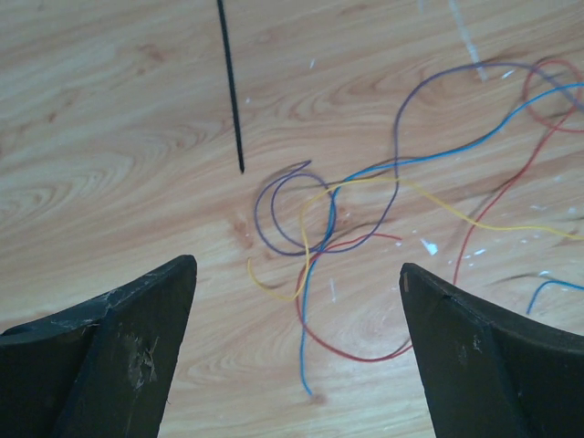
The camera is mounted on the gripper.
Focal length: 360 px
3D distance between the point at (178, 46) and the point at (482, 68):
266mm
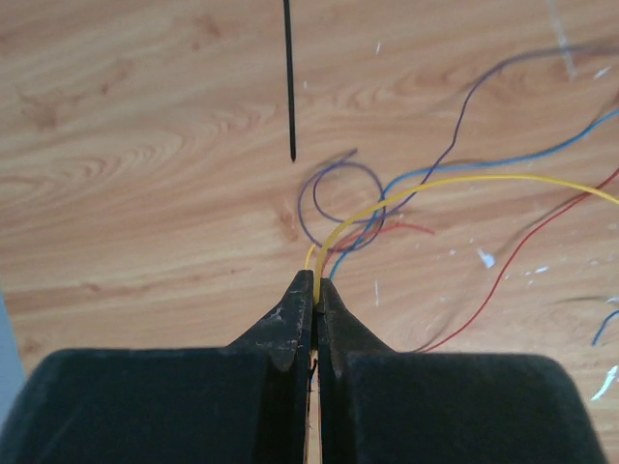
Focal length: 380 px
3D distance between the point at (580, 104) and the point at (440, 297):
181mm
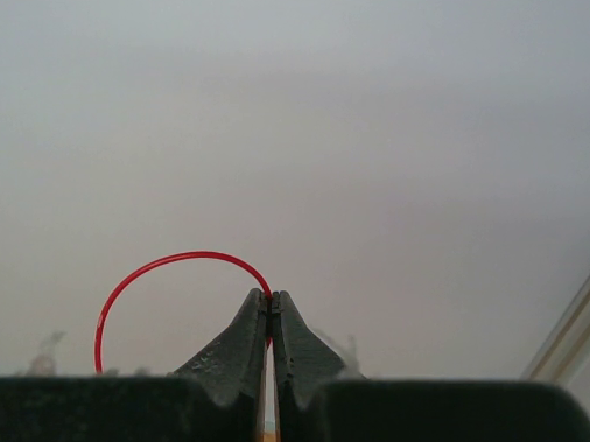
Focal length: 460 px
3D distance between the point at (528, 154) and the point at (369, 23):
216mm
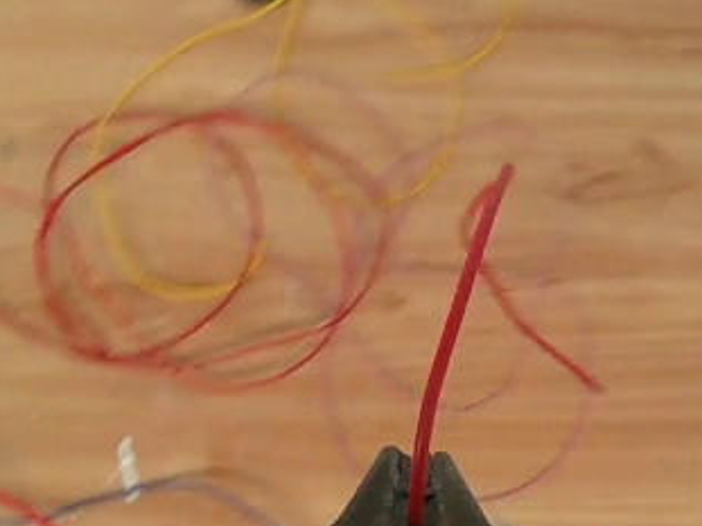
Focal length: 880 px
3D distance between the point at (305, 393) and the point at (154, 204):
113mm
